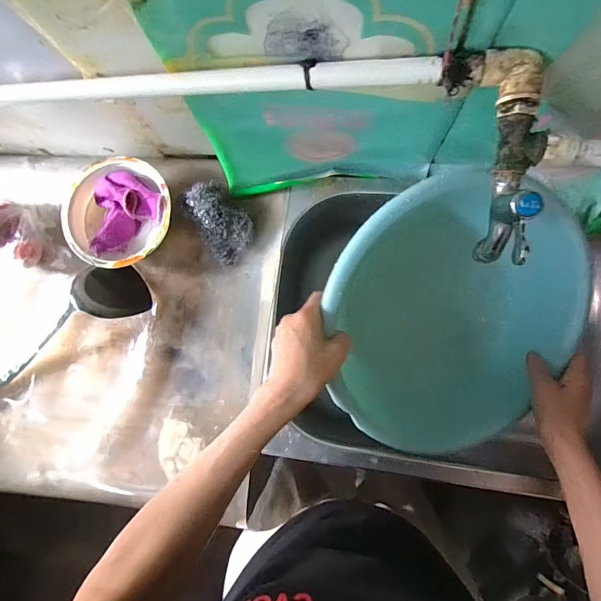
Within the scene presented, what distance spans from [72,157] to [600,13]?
0.68 metres

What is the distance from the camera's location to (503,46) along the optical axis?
0.29m

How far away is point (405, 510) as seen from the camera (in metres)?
0.58

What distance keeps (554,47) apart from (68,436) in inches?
27.70

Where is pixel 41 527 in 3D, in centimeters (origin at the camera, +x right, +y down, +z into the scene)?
(-98.4, 86.1, 139.9)

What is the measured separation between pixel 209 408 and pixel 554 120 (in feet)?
1.74

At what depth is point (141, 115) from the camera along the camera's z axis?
0.47m

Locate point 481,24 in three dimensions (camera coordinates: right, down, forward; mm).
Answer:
(136, -207, 277)

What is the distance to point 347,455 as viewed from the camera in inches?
19.26

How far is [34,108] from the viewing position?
0.50 m

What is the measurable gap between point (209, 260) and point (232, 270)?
40 mm

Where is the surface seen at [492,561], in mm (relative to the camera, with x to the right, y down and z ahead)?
(341, 464, 653)

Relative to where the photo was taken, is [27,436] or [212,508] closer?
[212,508]

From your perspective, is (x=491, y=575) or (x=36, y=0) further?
(x=491, y=575)

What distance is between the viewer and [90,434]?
1.719 feet

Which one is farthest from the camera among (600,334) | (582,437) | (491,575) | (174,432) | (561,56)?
(491,575)

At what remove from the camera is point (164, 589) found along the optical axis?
0.959ft

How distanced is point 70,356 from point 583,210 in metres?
0.74

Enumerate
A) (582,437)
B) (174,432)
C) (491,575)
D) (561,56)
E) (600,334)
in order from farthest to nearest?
(491,575), (600,334), (174,432), (582,437), (561,56)

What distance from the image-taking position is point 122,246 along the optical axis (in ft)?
1.78

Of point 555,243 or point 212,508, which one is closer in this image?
point 212,508

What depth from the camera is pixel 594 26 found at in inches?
10.34

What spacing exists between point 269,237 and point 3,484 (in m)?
0.53
